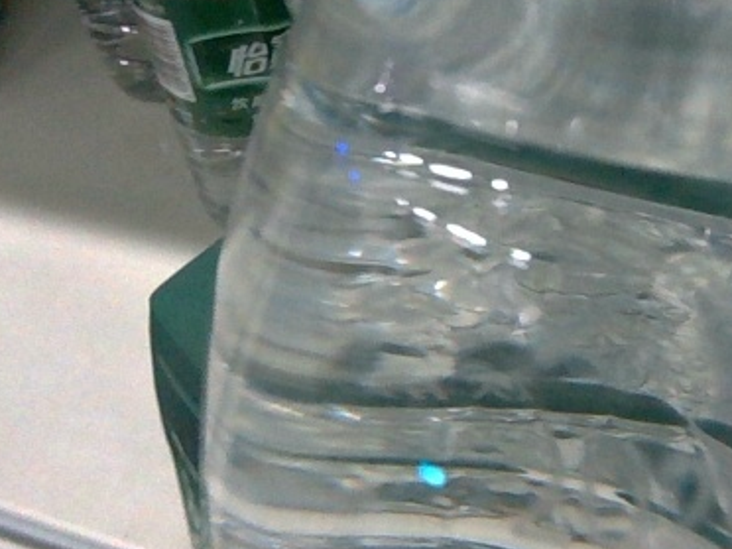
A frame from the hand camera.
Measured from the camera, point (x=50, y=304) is 313mm away.
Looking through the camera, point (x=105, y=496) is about 259mm away.
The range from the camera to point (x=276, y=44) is 242mm.
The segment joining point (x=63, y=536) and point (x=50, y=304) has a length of 95mm.
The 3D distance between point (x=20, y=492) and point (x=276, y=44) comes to 163mm.
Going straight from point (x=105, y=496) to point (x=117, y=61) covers 205mm.
